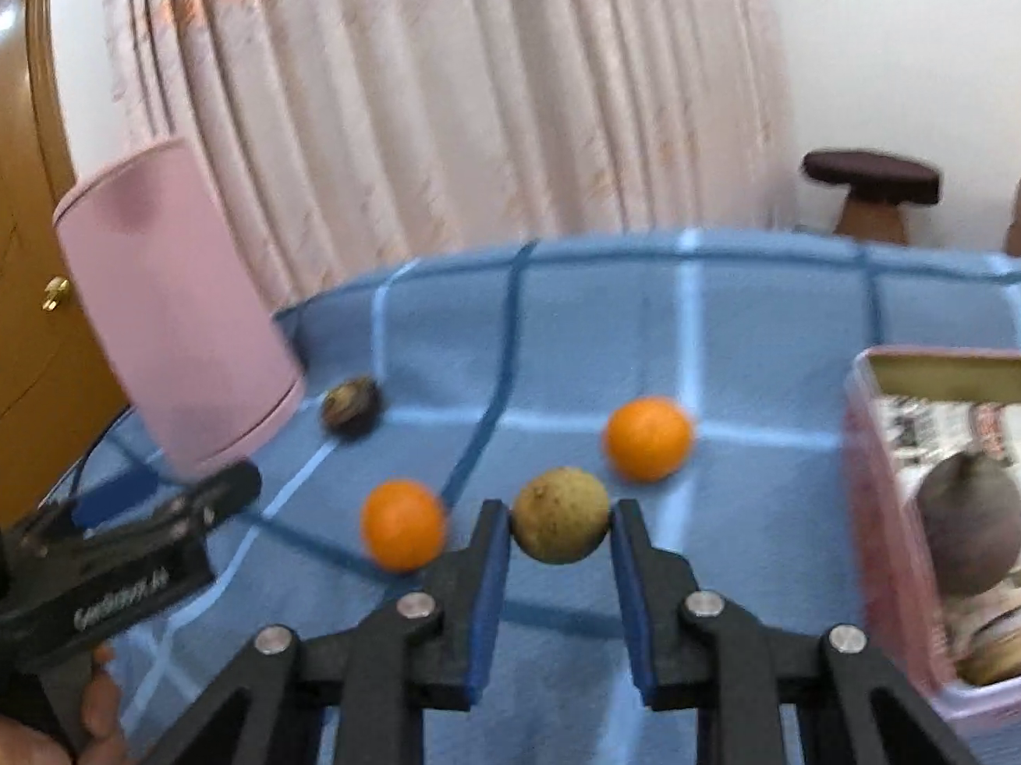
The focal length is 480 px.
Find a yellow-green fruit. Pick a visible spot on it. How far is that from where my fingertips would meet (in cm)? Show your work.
Where the fingertips would meet: pixel (559, 527), depth ≈ 12.9 cm
Yellow-green fruit: pixel (559, 517), depth ≈ 11.4 cm
Forward = object depth - fingertip depth = 11.4 - 12.9 = -1.5 cm
Right of the fingertips ≈ 0.0 cm
Down from the fingertips ≈ -0.7 cm
Straight-line distance = sqrt(forward^2 + right^2 + down^2) = sqrt((-1.5)^2 + 0.0^2 + (-0.7)^2) = 1.7 cm
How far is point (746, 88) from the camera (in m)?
1.619
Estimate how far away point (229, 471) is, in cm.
15.1
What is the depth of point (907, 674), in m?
0.083
